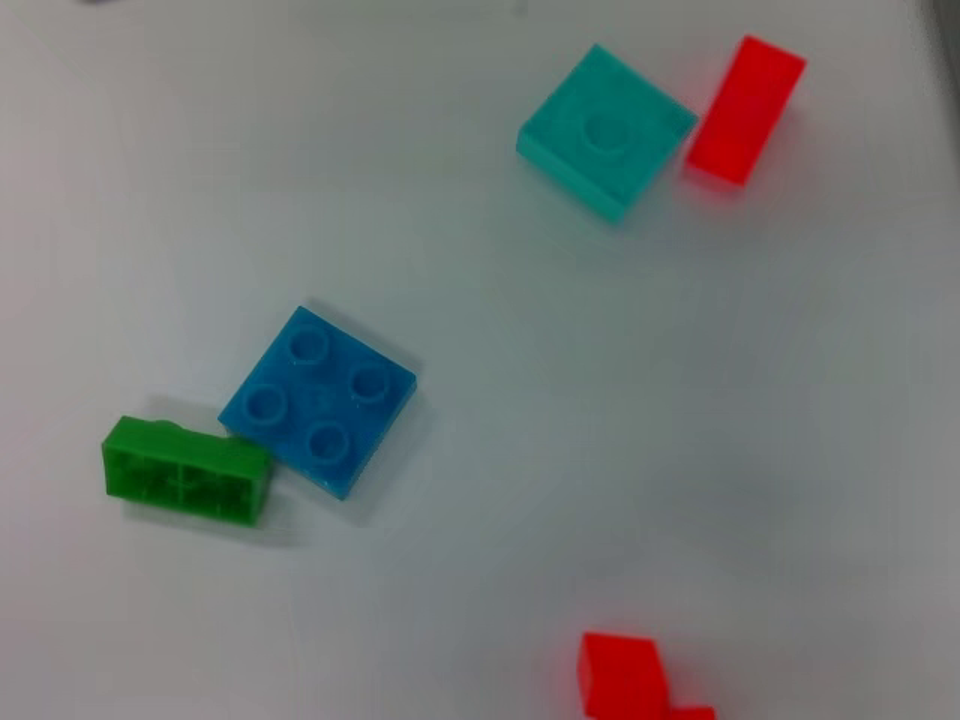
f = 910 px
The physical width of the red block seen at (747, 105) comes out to 1.5 centimeters.
